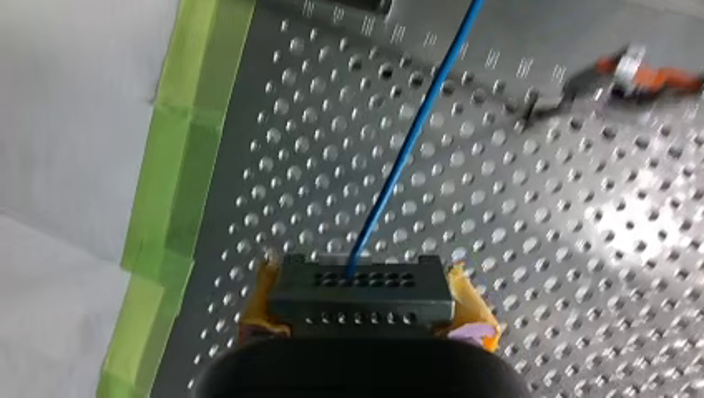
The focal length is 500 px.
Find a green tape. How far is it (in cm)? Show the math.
Position in the image: (208, 37)
Endpoints: (137, 189), (204, 205)
Span in the image = √((204 − 137)² + (205 − 189)²) = 69 px
Physical span ≈ 4.8 cm
Distance from the camera = focal length × physical span / span in the image = 500 × 4.8 / 69 = 34.8 cm
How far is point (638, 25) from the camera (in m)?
0.29
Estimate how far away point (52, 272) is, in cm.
37.0
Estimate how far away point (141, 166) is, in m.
0.35
